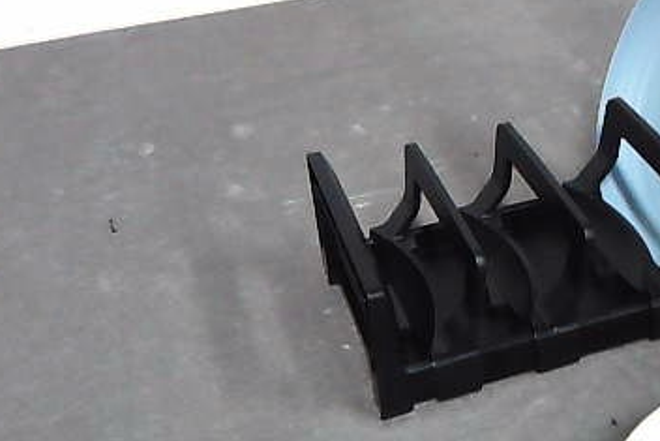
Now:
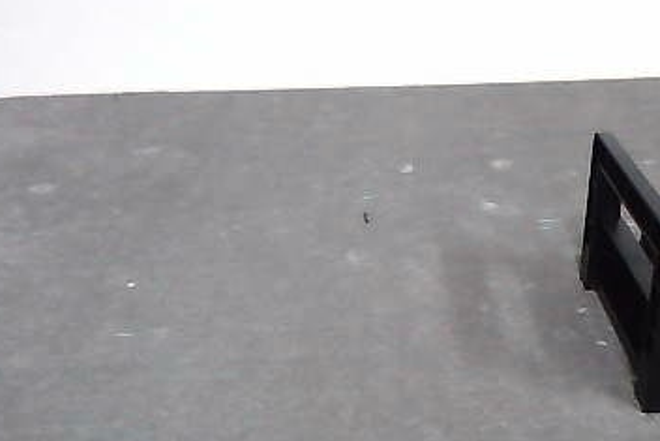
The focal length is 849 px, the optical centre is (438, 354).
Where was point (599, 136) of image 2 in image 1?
[310, 157]
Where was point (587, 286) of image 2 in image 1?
[331, 281]
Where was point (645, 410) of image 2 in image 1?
[383, 417]
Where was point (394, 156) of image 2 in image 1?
[132, 134]
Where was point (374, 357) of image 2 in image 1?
[139, 404]
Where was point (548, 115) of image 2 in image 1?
[285, 53]
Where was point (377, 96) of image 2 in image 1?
[106, 47]
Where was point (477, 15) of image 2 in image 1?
out of view
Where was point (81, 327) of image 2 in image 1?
out of view
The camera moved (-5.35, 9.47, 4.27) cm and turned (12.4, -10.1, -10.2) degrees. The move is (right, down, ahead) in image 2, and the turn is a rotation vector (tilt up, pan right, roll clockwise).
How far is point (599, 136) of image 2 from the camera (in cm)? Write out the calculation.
In image 1: (310, 157)
Lens distortion: small
With the camera's turn undone = (310, 157) rotated by (-12.4, 10.1, 10.2) degrees = (481, 339)
Disparity in y = 339 - 136 = 203 px
Pixels from centre = 339 - 354 = -15 px
Depth = (focal length * move down - pixels from centre * move ahead) / disparity = (849 * 9.47 - (-15) * 4.27) / 203 = (8040.03 - (-64.05)) / 203 = 8104.08 / 203 = 39.9 cm
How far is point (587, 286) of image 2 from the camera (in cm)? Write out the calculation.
In image 1: (331, 281)
Lens distortion: small
With the camera's turn undone = (331, 281) rotated by (-12.4, 10.1, 10.2) degrees = (479, 460)
Disparity in y = 460 - 286 = 174 px
Pixels from centre = 460 - 354 = 106 px
Depth = (focal length * move down - pixels from centre * move ahead) / disparity = (849 * 9.47 - 106 * 4.27) / 174 = (8040.03 - 452.62) / 174 = 7587.41 / 174 = 43.6 cm
